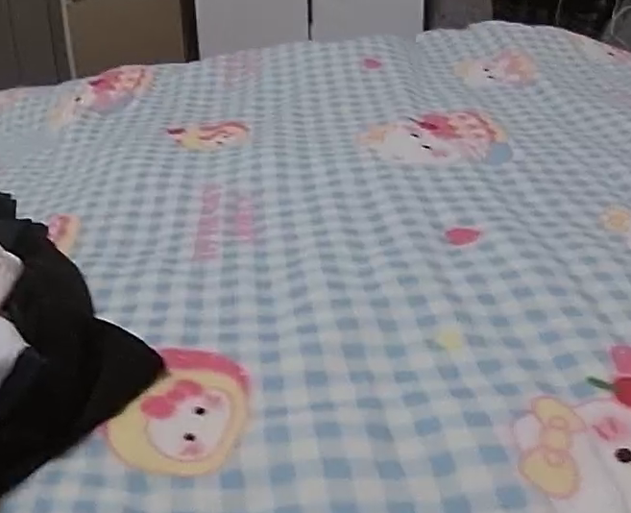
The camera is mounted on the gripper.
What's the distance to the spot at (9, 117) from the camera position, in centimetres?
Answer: 97.4 centimetres
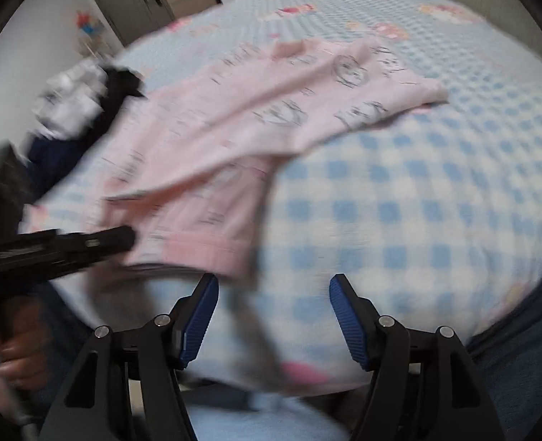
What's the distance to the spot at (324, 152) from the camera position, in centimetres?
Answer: 16.0 centimetres
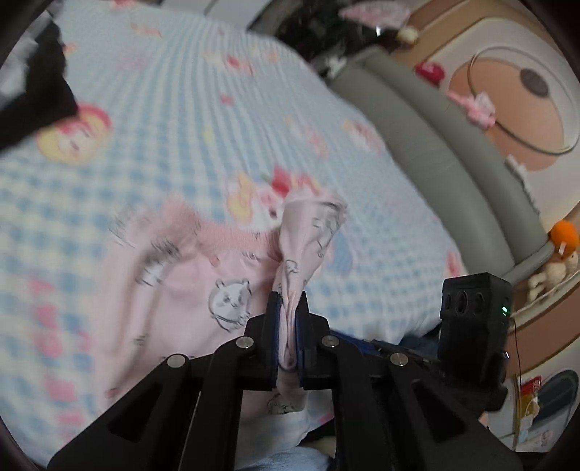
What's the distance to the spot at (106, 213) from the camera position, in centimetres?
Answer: 11.6 centimetres
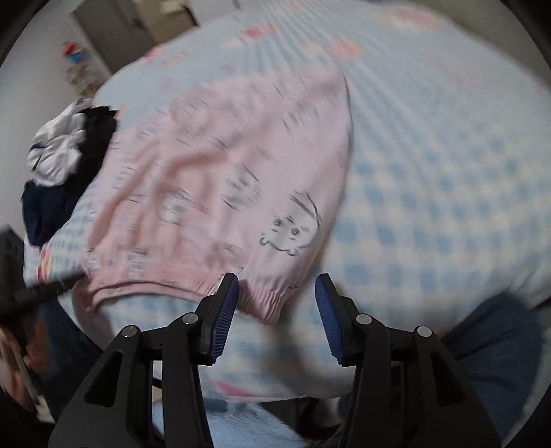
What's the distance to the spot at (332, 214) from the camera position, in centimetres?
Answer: 13.9 centimetres
